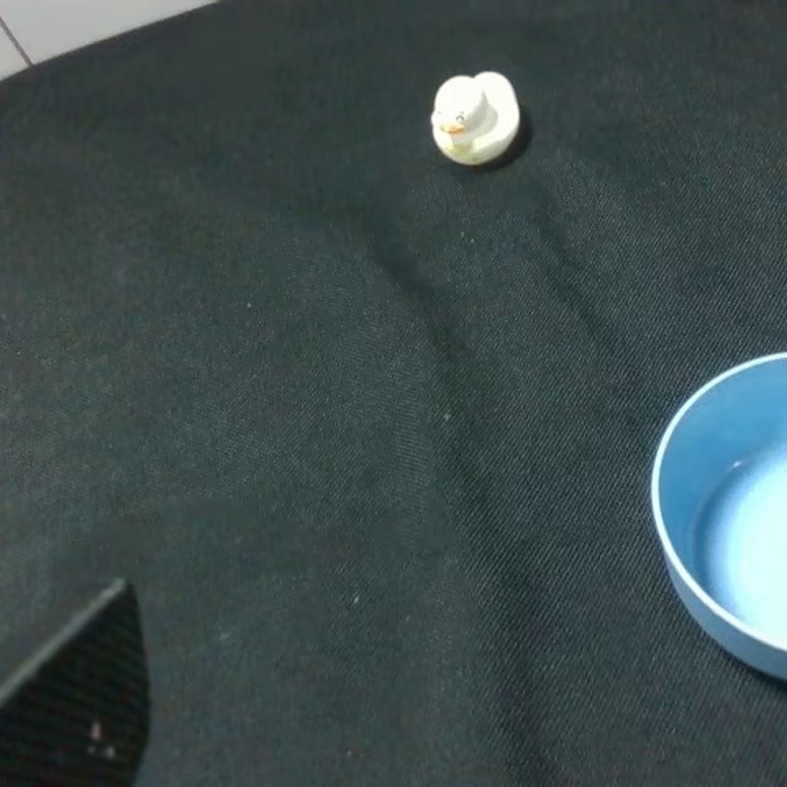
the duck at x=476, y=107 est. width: 0.046 meters
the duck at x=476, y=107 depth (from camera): 0.498 meters
